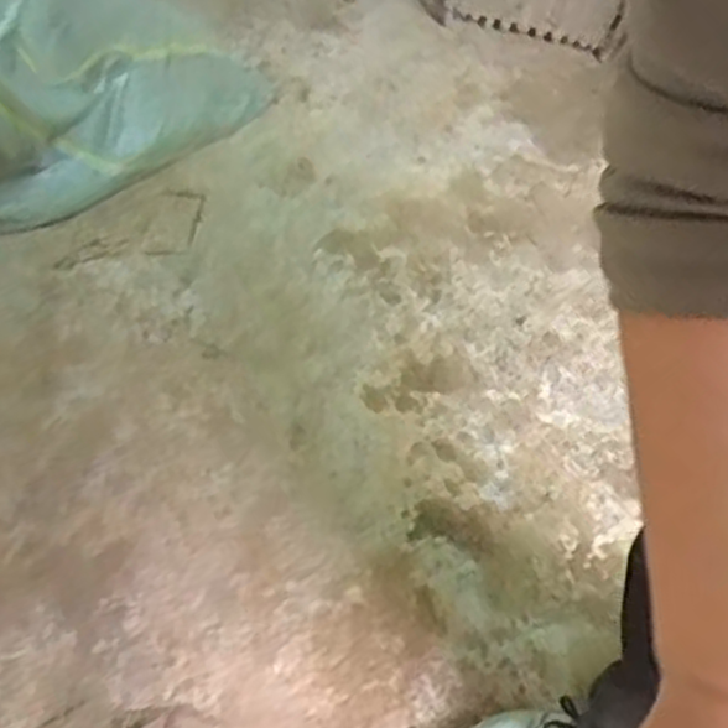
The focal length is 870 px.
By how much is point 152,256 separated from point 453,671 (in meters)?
0.790

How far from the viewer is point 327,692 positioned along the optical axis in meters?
0.975

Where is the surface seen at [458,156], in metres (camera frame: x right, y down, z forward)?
(0.177, -0.394, 1.664)

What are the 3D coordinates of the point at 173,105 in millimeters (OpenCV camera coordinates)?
(-336, -455, 1502)

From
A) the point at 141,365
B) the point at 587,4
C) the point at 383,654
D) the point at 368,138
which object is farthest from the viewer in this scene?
the point at 587,4

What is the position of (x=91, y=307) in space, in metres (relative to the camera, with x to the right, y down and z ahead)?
(-0.416, -0.086, 1.297)

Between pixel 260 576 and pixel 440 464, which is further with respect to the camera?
pixel 440 464

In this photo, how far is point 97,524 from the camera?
3.487 feet

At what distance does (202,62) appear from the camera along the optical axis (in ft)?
5.135

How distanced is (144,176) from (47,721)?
0.906 m

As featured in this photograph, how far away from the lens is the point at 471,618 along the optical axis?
105.7 centimetres

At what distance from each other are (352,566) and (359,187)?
72.4 cm

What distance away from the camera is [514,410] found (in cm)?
128.5

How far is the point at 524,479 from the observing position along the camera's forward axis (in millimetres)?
1207

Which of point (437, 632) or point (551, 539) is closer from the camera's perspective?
point (437, 632)

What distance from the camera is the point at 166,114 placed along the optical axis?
4.885 ft

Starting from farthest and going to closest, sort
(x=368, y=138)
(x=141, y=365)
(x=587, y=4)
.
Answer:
(x=587, y=4) → (x=368, y=138) → (x=141, y=365)

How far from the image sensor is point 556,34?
2.032 metres

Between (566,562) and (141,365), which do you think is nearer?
(566,562)

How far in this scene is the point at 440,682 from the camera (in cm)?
99.5

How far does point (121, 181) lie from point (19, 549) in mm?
668

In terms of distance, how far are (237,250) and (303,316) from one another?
176 millimetres

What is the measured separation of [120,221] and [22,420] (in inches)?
16.97
